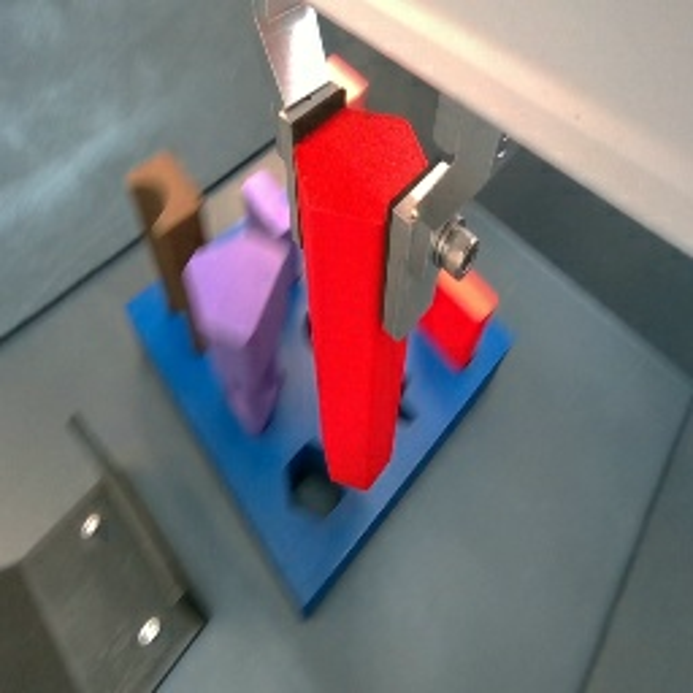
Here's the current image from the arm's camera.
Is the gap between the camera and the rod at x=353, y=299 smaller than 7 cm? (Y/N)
N
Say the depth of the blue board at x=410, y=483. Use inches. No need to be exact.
13 in
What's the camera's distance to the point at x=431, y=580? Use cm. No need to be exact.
32 cm
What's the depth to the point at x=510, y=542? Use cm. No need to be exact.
33 cm
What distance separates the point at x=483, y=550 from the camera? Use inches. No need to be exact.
13 in
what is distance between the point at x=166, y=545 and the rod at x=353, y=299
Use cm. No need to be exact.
26 cm
